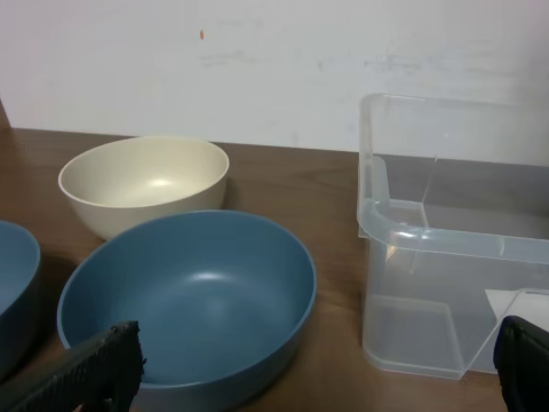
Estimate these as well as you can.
how much do we shift the wrist sideways to center the fingers on the container near <445, 247>
Answer: Right by 72 mm.
Along the approach axis only, how far from the fingertips to the container near <445, 247>?
Answer: 96 mm.
